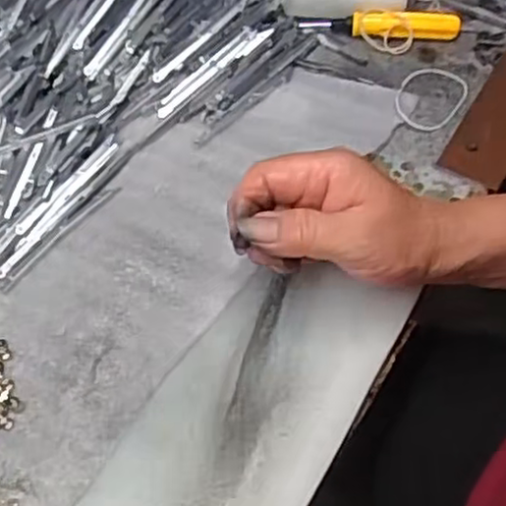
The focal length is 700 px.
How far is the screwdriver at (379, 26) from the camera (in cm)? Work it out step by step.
Edges: (299, 28), (462, 25)
Real size across the line of sight ≈ 11.0 cm
Size in pixels = √((462 − 299)² + (28 − 25)²) = 163 px
Distance = focal length × real size ÷ size in pixels = 700 × 11.0 ÷ 163 = 47.2 cm
